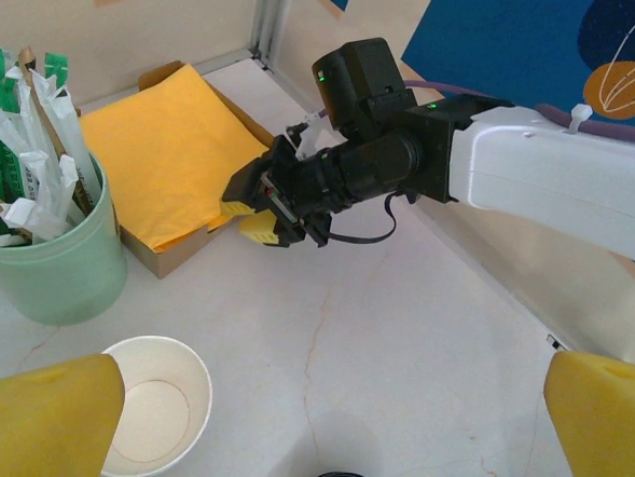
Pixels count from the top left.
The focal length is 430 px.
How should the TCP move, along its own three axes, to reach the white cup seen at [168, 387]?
It needs 13.8 cm left, 21.6 cm down and 19.2 cm forward.
